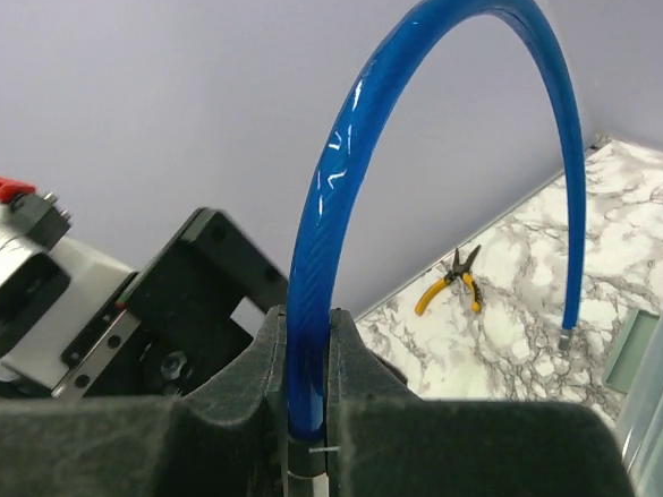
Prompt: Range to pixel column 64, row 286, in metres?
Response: 0.184 metres

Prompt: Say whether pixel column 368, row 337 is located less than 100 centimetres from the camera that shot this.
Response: yes

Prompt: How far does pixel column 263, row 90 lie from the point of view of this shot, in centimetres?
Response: 66.7 centimetres

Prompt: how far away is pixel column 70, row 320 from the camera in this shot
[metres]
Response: 0.188 metres

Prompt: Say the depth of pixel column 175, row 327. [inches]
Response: 8.1 inches

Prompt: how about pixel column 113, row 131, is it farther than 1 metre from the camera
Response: no

